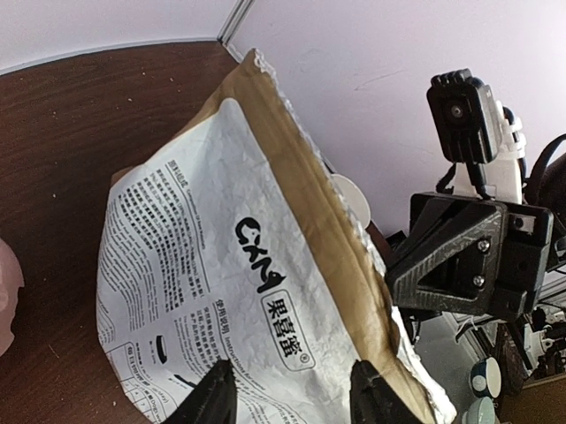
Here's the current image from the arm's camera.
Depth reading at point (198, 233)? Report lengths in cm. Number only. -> 16.6
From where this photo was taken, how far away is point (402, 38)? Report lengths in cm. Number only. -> 51.0
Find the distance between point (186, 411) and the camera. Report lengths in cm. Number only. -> 6.1
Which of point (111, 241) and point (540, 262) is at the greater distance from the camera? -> point (111, 241)
